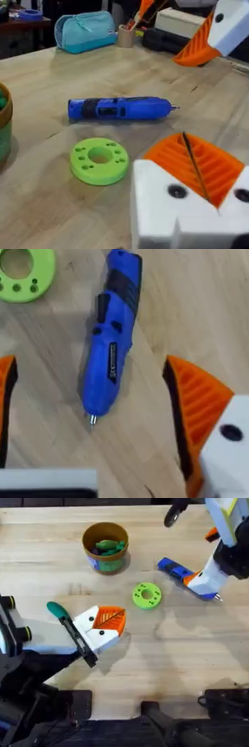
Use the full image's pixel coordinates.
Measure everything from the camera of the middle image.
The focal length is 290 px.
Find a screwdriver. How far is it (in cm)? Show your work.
Location: (111, 332)
Edge pixels: (94, 425), (128, 251)
Span in pixels = √((128 - 94)² + (425 - 251)²) = 177 px
Actual span ≈ 22.7 cm
Distance = focal length · actual span / span in pixels = 290 · 22.7 / 177 = 37.2 cm
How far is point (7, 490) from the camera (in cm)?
10.6
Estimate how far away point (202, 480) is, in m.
0.126
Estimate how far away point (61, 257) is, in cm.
35.1
